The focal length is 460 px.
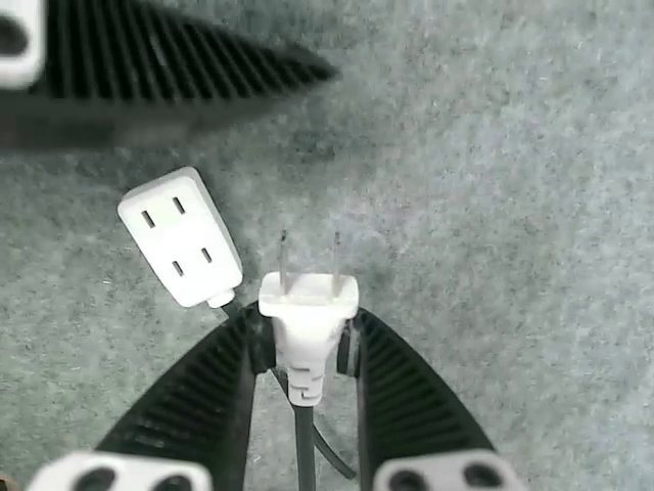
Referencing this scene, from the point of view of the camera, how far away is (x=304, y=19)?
0.608 feet

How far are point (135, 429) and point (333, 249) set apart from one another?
5.48 inches

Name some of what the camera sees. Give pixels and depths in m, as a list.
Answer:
- two-prong plug (308, 306): 0.117 m

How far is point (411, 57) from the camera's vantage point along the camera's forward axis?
19.5 centimetres

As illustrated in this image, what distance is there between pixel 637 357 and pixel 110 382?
27.6 cm

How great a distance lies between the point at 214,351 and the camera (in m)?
0.106

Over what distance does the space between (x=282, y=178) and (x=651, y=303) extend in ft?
0.686

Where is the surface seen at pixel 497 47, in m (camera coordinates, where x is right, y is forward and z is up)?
(0.075, 0.199, 0.082)

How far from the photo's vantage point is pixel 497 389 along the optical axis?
24.9 centimetres

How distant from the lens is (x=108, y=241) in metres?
0.196

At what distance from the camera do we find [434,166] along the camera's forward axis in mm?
210

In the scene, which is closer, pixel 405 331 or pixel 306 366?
pixel 306 366

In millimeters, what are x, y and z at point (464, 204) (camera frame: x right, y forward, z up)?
(67, 217, 17)

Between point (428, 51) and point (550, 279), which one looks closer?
point (428, 51)

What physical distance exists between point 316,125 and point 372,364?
4.70 inches

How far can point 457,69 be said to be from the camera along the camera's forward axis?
199 mm

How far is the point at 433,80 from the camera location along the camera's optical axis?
199mm

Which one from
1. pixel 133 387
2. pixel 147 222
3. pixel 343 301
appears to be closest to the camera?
pixel 343 301
